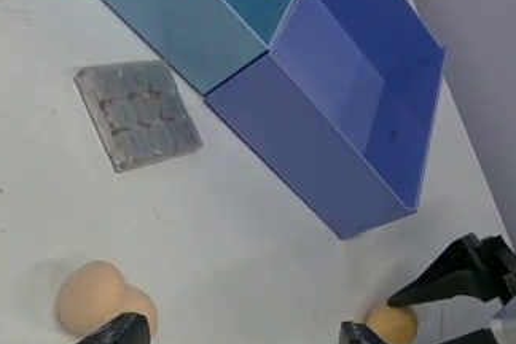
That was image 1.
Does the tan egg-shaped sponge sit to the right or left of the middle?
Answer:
right
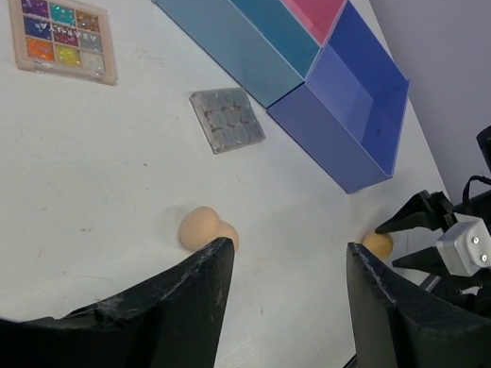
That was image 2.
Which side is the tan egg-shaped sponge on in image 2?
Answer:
right
